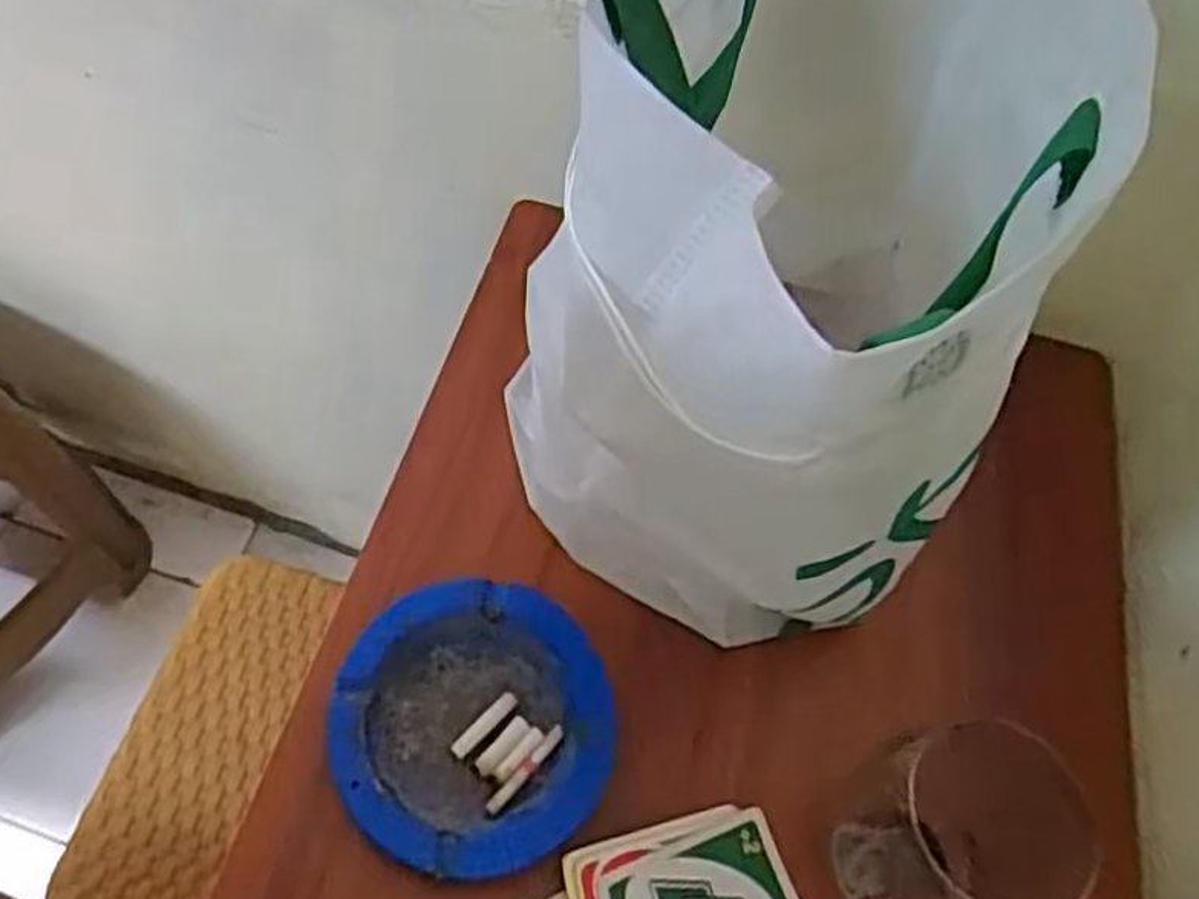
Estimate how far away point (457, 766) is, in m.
0.45
